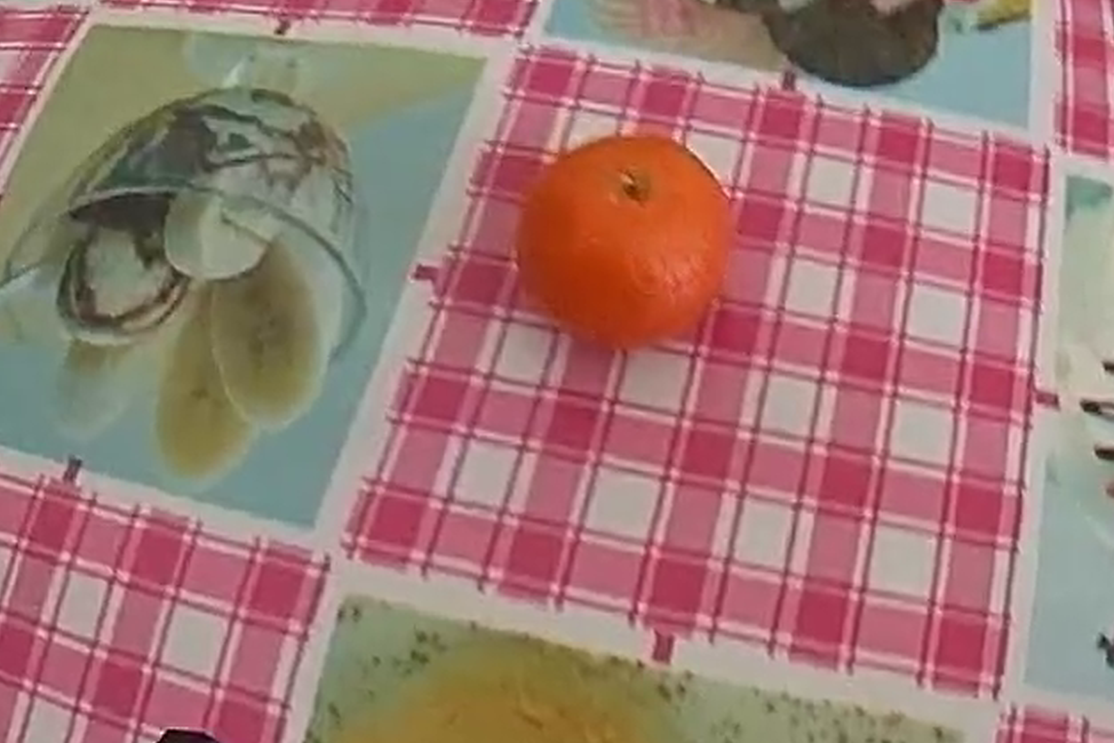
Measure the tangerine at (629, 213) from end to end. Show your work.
Real size: about 3.8 cm
Edges: (597, 341), (649, 136)
Size in the image = sqrt((649 - 597)^2 + (341 - 136)^2) = 211 px
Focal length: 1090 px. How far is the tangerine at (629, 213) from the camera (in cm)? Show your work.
Depth = focal length * real size / size in the image = 1090 * 3.8 / 211 = 19.6 cm
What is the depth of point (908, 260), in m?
0.220
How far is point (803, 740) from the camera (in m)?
0.182
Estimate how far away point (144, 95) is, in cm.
23.5
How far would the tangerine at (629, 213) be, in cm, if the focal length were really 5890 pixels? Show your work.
Depth = focal length * real size / size in the image = 5890 * 3.8 / 211 = 106.1 cm
